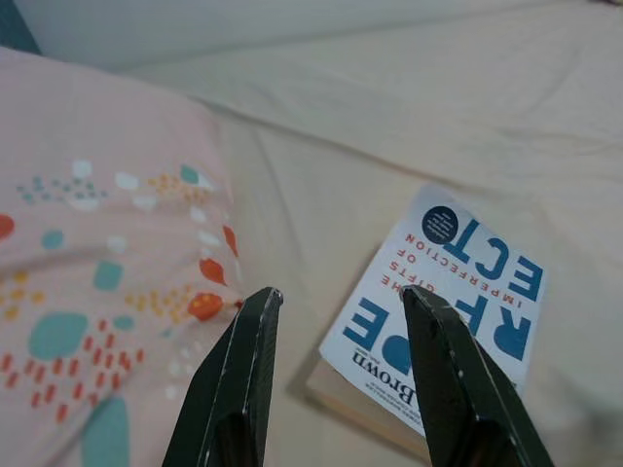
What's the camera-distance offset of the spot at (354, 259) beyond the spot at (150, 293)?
13.5 cm.

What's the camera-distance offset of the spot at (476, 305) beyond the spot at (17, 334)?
11.1 cm.

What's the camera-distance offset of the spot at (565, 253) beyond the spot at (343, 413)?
9.0 cm.

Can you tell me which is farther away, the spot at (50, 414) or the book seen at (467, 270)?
The book seen at (467, 270).

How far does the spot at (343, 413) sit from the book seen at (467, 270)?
16.1 cm.

